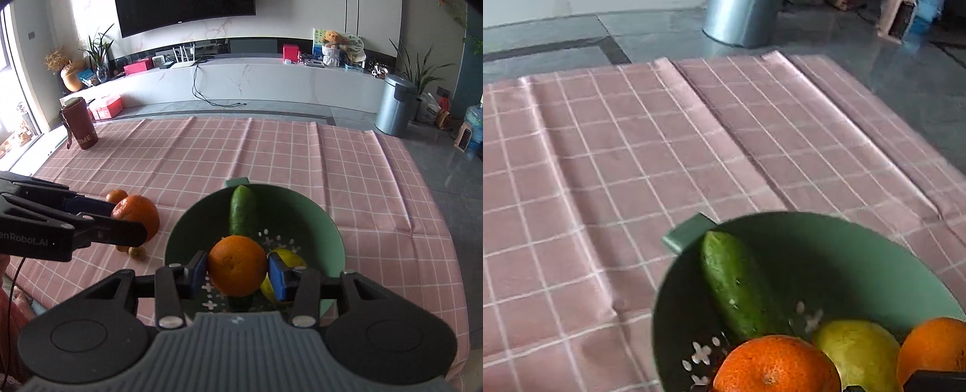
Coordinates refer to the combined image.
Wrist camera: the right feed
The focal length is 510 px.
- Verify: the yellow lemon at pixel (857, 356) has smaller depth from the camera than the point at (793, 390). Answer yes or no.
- no
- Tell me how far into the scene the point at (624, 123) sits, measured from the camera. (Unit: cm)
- 51 centimetres
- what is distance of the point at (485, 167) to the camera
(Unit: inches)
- 17 inches
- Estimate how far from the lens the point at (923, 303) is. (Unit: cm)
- 31 centimetres
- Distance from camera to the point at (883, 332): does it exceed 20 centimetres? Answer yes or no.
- yes
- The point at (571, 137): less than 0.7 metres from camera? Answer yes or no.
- yes
